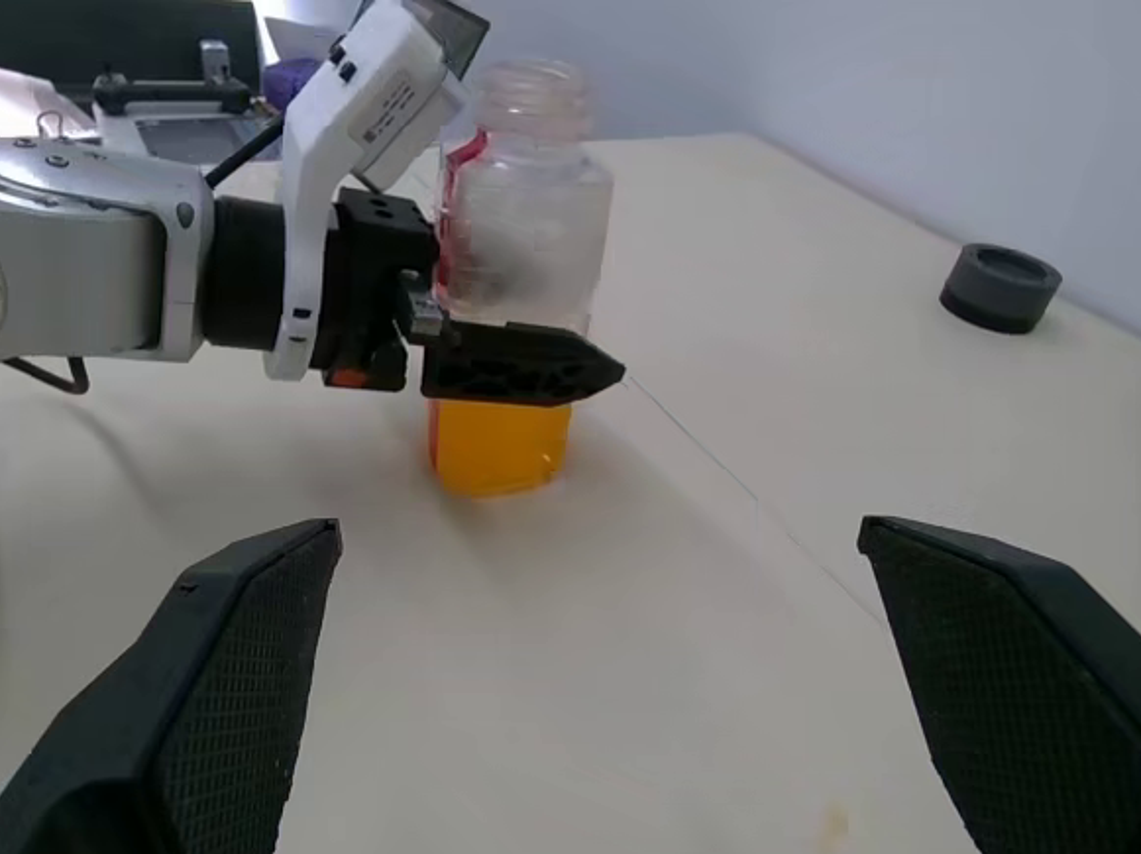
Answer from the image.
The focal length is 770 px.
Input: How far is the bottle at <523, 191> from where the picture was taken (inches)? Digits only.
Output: 9.3
